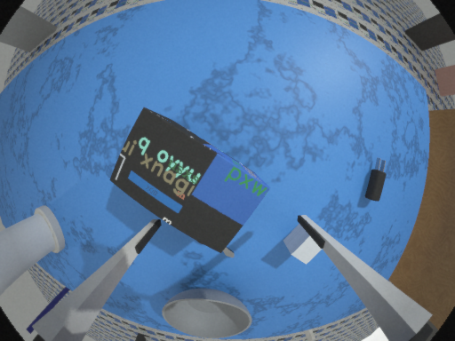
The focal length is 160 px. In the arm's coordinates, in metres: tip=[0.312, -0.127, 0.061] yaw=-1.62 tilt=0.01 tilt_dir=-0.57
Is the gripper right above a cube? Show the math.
Cube: at (301, 244)
Spot straight below the gripper: (228, 205)
Offset right in the image: about 0.069 m
Offset up in the image: about -0.037 m
Image right, in the arm's axes = (cos(yaw), sin(yaw)) = (cos(-1.62), sin(-1.62)) = (-0.049, -0.999)
Image up, in the arm's axes = (-sin(yaw), cos(yaw)) = (0.999, -0.049)
Move = offset right * image right + offset up * image up = 0.069 * (-0.049, -0.999) + (-0.037) * (0.999, -0.049) = (-0.040, -0.067) m
New position = tip + move = (0.312, -0.127) + (-0.040, -0.067) = (0.272, -0.194) m
Length of the move = sqrt((-0.040)^2 + (-0.067)^2) = 0.078 m
Lined up (within 0.02 m)? 0.078 >= 0.02, so no
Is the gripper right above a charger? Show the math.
Charger: at (376, 181)
Spot straight below the gripper: (228, 205)
Offset right in the image: about 0.179 m
Offset up in the image: about 0.017 m
Image right, in the arm's axes = (cos(yaw), sin(yaw)) = (cos(-1.62), sin(-1.62)) = (-0.049, -0.999)
Image up, in the arm's axes = (-sin(yaw), cos(yaw)) = (0.999, -0.049)
Move = offset right * image right + offset up * image up = 0.179 * (-0.049, -0.999) + 0.017 * (0.999, -0.049) = (0.008, -0.180) m
New position = tip + move = (0.312, -0.127) + (0.008, -0.180) = (0.320, -0.307) m
Length of the move = sqrt(0.008^2 + (-0.180)^2) = 0.180 m
Lined up (within 0.02 m)? 0.180 >= 0.02, so no
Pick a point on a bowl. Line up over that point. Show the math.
Bowl: at (207, 313)
Spot straight below the gripper: (228, 205)
Offset right in the image: about -0.036 m
Offset up in the image: about -0.180 m
Image right, in the arm's axes = (cos(yaw), sin(yaw)) = (cos(-1.62), sin(-1.62)) = (-0.049, -0.999)
Image up, in the arm's axes = (-sin(yaw), cos(yaw)) = (0.999, -0.049)
Move = offset right * image right + offset up * image up = -0.036 * (-0.049, -0.999) + (-0.180) * (0.999, -0.049) = (-0.178, 0.045) m
New position = tip + move = (0.312, -0.127) + (-0.178, 0.045) = (0.134, -0.082) m
Length of the move = sqrt((-0.178)^2 + 0.045^2) = 0.184 m
Lined up before moving (within 0.02 m)? 0.184 >= 0.02, so no
